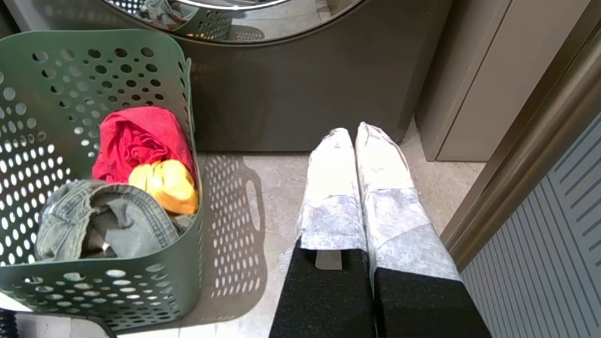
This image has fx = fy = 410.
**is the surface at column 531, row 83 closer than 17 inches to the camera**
Nope

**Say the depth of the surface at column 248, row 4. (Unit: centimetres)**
55.6 centimetres

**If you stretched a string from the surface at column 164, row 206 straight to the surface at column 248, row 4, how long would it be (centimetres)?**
33.7 centimetres

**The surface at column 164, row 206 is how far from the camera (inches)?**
26.2 inches

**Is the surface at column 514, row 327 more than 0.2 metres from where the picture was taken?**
Yep

